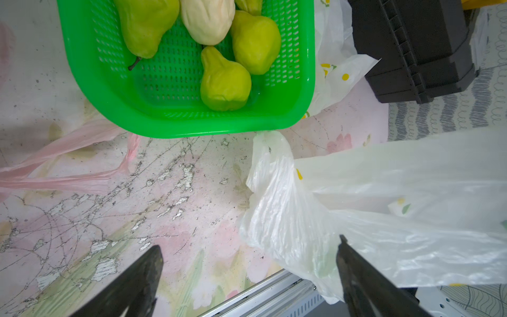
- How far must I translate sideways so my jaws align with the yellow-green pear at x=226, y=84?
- Something like 3.0 centimetres left.
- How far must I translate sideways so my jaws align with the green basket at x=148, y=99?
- Something like 13.7 centimetres left.
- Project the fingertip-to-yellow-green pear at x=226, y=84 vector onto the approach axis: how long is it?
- Roughly 17.7 centimetres.
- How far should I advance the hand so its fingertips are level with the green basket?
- The green basket: 18.4 centimetres.
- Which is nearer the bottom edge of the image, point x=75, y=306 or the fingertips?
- Point x=75, y=306 is nearer the bottom of the image than the fingertips.
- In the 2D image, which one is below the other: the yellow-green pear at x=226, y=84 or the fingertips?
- The fingertips appear below the yellow-green pear at x=226, y=84 in the 2D image.
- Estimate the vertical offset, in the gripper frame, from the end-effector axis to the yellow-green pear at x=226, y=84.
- I'd say 6.0 centimetres up.
